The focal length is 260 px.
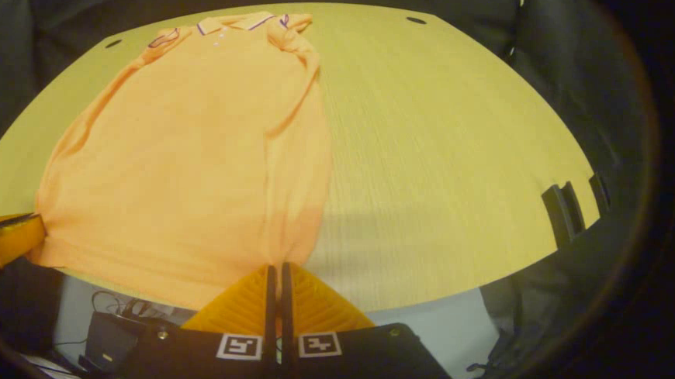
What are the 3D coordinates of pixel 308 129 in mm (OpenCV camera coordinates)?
(-25, -61, 217)

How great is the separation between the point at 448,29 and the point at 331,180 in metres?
0.62

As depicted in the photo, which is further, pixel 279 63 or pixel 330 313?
pixel 279 63

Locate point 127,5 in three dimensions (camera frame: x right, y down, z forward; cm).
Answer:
(-57.7, -62.4, 32.1)

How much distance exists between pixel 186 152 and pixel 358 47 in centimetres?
31.2

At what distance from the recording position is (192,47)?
29.8 centimetres

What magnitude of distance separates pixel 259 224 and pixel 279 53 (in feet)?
0.91

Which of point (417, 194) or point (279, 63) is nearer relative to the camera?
point (417, 194)

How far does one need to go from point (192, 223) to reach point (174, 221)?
0.051 feet

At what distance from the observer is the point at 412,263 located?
6.38 inches

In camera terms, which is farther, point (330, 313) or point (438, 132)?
point (438, 132)

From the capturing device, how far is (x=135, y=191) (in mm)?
154

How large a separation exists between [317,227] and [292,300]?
0.07 m

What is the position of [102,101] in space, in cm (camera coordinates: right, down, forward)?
(-30.1, -12.8, 19.3)

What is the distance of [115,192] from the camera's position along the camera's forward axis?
14.8 centimetres

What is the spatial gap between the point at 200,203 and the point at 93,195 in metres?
0.11

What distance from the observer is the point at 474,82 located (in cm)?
31.3

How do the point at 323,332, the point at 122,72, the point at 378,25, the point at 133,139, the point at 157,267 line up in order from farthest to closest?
the point at 378,25 → the point at 122,72 → the point at 133,139 → the point at 157,267 → the point at 323,332

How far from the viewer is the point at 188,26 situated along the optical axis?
38.4 centimetres

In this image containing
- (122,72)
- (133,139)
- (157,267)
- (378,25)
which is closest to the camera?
(157,267)

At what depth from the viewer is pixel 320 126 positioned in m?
0.22

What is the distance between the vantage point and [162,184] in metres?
0.16

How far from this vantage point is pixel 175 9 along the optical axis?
416mm
